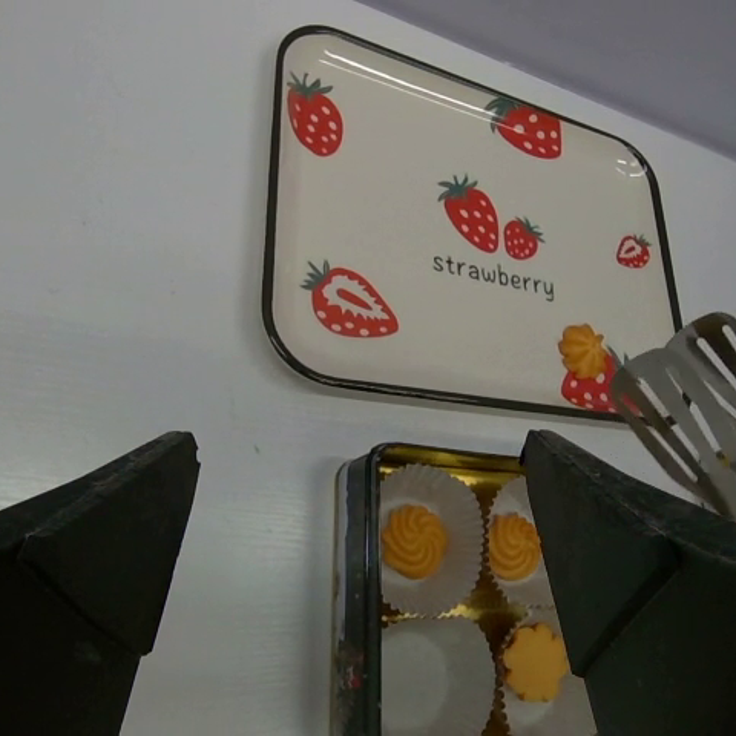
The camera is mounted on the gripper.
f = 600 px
Does the white paper cup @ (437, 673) fall inside a 50 cm radius around the gripper's fingertips? (Y/N) Answer: Y
So if the white paper cup @ (437, 673) were to go to where the tray @ (394, 298) is, what's that move in the camera's left/right, up/down and forward/back? (in centimeters) Answer: 2.3 cm to the left, 21.8 cm up, 6.3 cm forward
